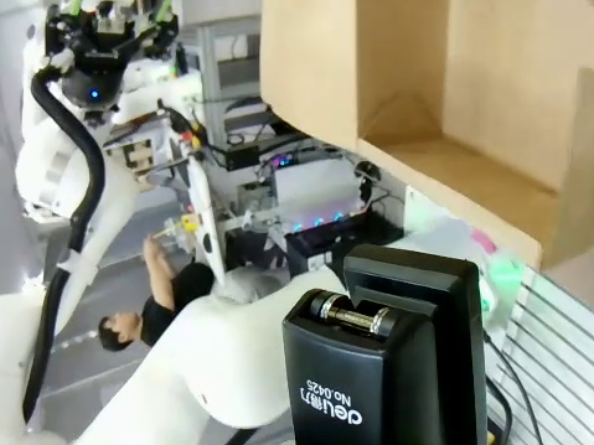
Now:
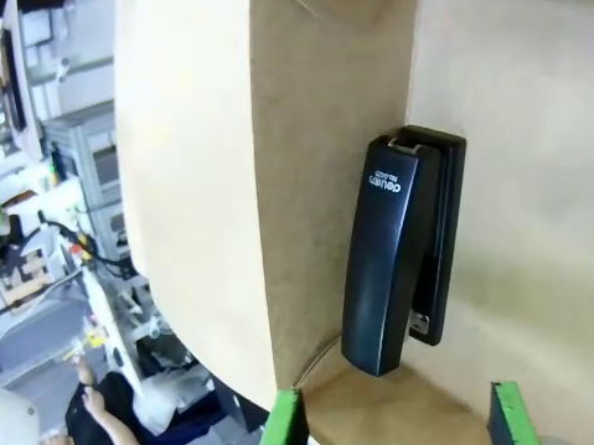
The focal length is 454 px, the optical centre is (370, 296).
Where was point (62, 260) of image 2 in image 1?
[169, 155]
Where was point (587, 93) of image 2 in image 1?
out of view
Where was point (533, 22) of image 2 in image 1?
out of view
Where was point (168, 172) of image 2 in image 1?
out of view
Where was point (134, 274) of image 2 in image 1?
[237, 167]
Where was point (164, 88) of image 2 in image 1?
out of view
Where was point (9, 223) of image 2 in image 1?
[171, 15]
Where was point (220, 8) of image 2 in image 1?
out of view
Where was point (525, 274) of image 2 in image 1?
[505, 33]
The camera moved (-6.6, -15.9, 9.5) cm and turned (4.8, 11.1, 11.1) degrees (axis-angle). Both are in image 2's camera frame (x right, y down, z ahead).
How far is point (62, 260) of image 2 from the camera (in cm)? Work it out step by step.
Same point in image 1: (169, 155)
Lens distortion: too large to triangulate
Depth ~ 200.2 cm
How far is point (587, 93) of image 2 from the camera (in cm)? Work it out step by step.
Same point in image 1: out of view, so can't triangulate
Depth ~ 14.3 cm
